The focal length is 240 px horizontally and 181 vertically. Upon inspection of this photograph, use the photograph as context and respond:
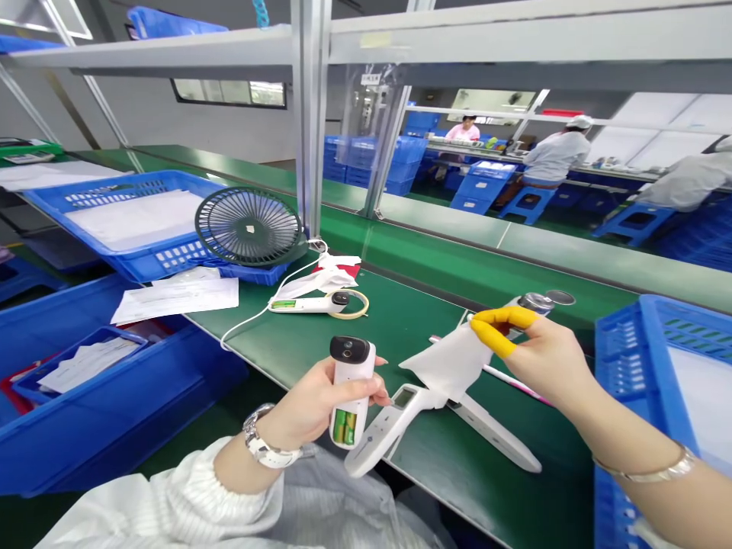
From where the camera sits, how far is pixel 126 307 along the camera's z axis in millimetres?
401

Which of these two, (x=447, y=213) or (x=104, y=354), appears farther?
(x=447, y=213)

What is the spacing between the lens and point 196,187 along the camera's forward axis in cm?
78.7

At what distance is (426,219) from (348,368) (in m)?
0.882

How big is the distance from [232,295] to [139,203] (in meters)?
0.651

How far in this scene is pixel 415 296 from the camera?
0.517m

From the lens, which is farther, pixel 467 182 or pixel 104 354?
pixel 467 182

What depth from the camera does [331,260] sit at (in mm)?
570

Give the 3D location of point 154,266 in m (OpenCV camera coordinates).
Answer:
(-0.432, -0.022, 0.436)

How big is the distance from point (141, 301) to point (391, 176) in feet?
9.074

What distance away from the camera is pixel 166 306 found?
15.96 inches

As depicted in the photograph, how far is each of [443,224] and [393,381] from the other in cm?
78.1

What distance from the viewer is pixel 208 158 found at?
3211 mm

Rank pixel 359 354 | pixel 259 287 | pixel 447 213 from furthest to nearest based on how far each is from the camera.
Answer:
pixel 447 213, pixel 259 287, pixel 359 354

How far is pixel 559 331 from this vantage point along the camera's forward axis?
22.7 centimetres

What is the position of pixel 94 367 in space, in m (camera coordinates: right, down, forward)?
(-0.816, 0.372, 0.613)

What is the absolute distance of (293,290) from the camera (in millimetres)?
483

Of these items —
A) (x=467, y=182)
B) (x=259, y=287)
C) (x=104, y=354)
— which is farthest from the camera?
(x=467, y=182)

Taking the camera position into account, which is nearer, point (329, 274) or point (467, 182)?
point (329, 274)

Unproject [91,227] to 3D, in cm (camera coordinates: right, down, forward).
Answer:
(-72.7, -16.5, 54.5)

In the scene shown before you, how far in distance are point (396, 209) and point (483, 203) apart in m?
2.340

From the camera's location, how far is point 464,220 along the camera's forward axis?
1.008 meters

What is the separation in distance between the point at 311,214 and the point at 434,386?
50.6cm
